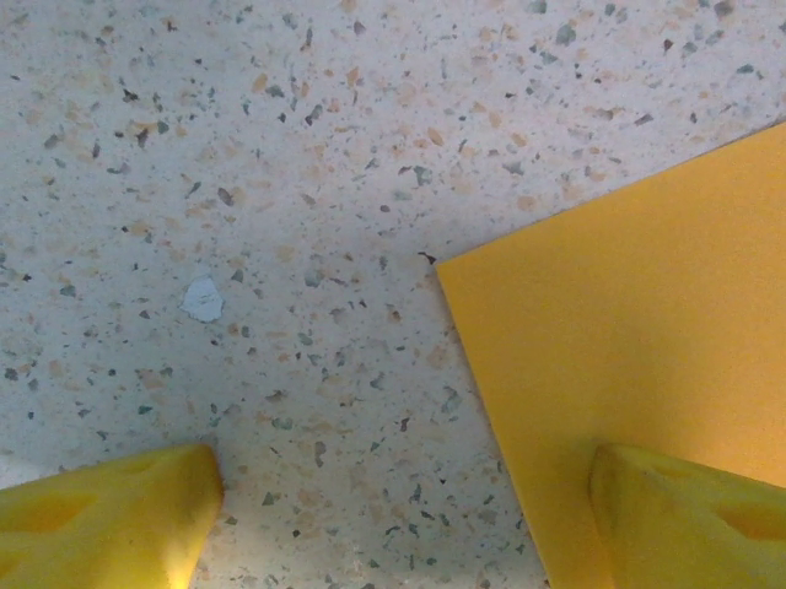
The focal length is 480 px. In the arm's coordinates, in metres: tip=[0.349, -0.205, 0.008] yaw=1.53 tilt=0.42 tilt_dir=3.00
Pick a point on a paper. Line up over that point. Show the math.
Paper: pixel (623, 319)
Where the gripper would land: (399, 469)
Offset right in the picture ≈ 0.042 m
Offset up in the picture ≈ 0.030 m
Picture right, in the arm's axes = (cos(yaw), sin(yaw)) = (cos(1.53), sin(1.53)) = (0.041, 0.999)
Picture up, in the arm's axes = (-sin(yaw), cos(yaw)) = (-0.999, 0.041)
Move = offset right * picture right + offset up * picture up = 0.042 * (0.041, 0.999) + 0.030 * (-0.999, 0.041) = (-0.028, 0.043) m
Target = tip + move = (0.349, -0.205) + (-0.028, 0.043) = (0.321, -0.162) m
Length of the move = sqrt((-0.028)^2 + 0.043^2) = 0.051 m
Lined up before moving (within 0.02 m)? 0.051 >= 0.02, so no
